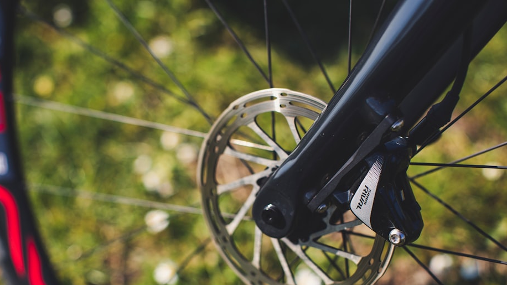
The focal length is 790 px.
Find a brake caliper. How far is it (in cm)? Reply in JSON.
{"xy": [389, 195], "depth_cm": 50.7}
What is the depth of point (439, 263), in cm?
72.7
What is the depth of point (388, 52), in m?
0.498
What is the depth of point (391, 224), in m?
0.508
